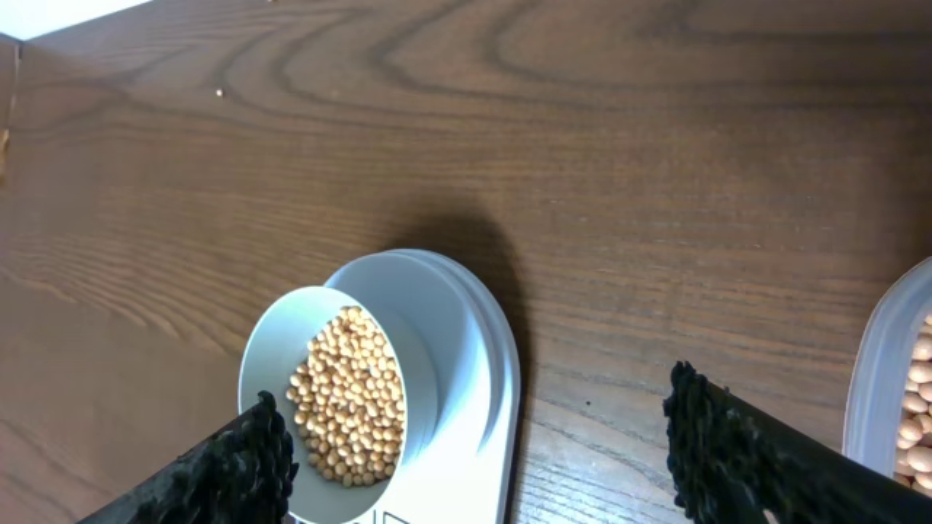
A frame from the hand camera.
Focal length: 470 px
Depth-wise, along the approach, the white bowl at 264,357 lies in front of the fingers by 152 millimeters.
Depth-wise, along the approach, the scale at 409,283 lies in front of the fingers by 167 millimeters.
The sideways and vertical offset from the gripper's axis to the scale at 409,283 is 30 millimeters left and 53 millimeters down.
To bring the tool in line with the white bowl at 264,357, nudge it left.
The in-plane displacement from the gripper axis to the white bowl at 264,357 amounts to 115 millimeters left and 94 millimeters down.
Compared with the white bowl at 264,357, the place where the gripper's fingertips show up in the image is lower.
